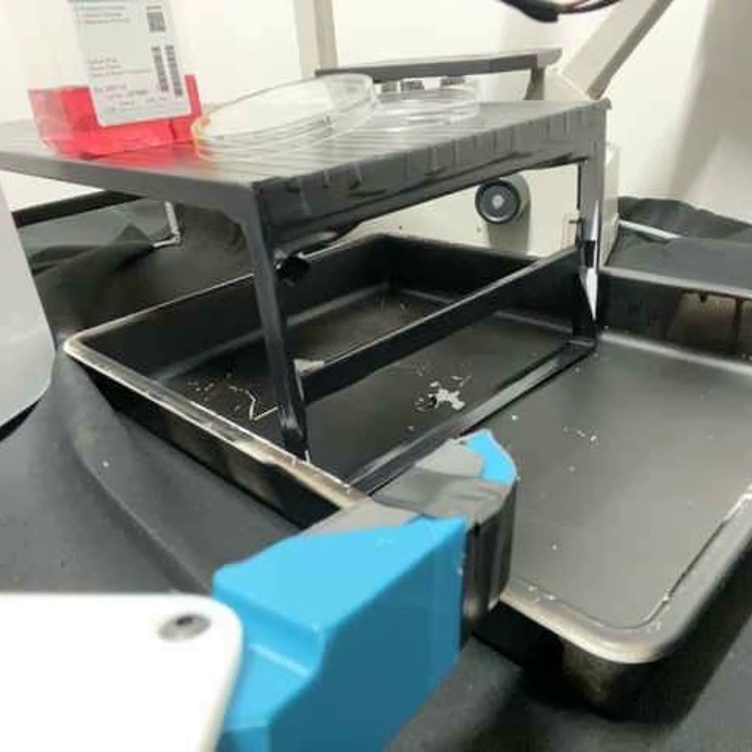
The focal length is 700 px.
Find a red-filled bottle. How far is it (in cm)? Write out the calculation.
Pixel: (112, 85)
Opposite edges: (31, 83), (185, 57)
Apparent size = √((185 − 31)² + (83 − 57)²) = 156 px
Physical size ≈ 8.5 cm
Depth = focal length × physical size ÷ apparent size = 700 × 8.5 ÷ 156 = 38.1 cm
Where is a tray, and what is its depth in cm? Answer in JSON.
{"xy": [658, 450], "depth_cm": 36.1}
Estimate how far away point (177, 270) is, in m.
0.728
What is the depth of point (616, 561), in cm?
29.4
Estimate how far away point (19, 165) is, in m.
0.421
